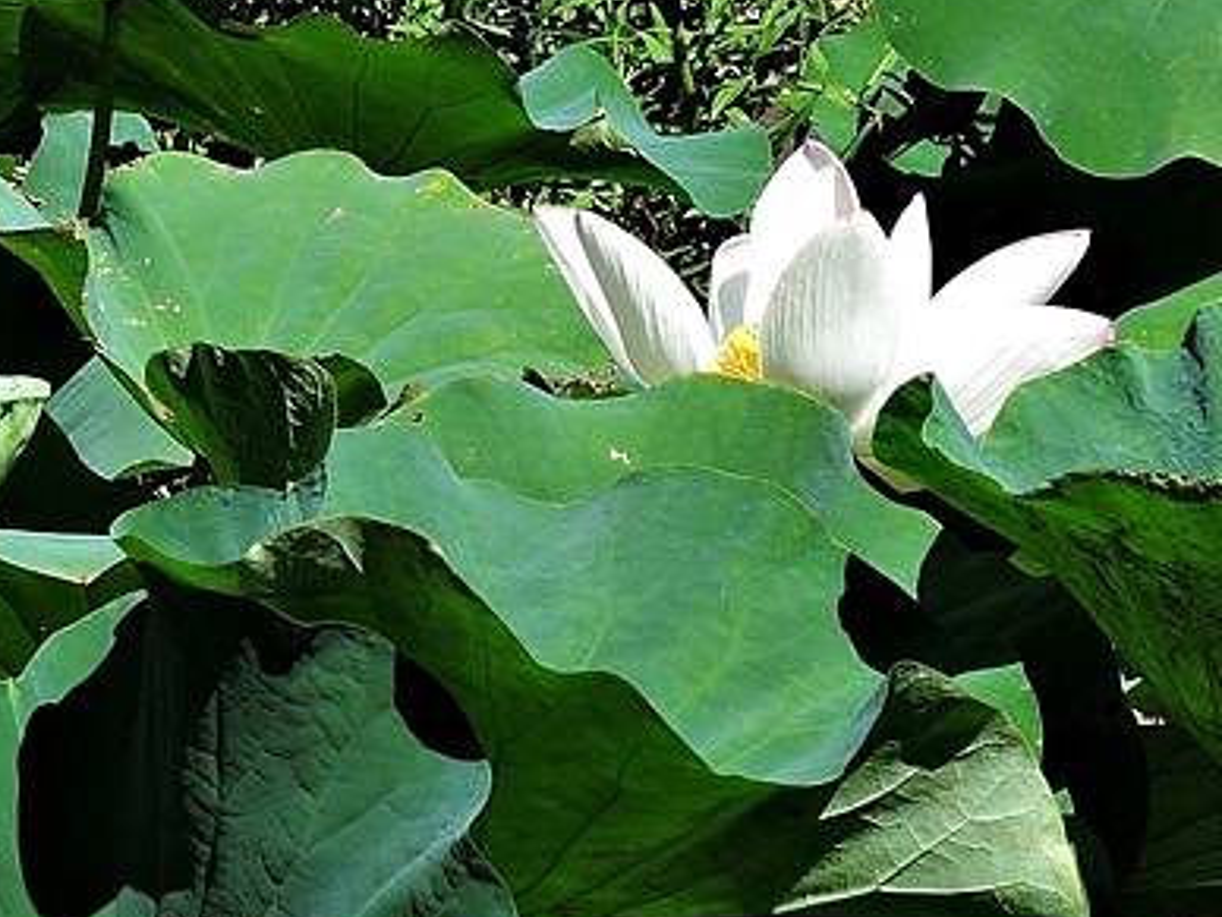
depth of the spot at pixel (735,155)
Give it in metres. Approx. 2.406 m
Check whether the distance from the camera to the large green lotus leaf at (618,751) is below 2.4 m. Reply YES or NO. YES
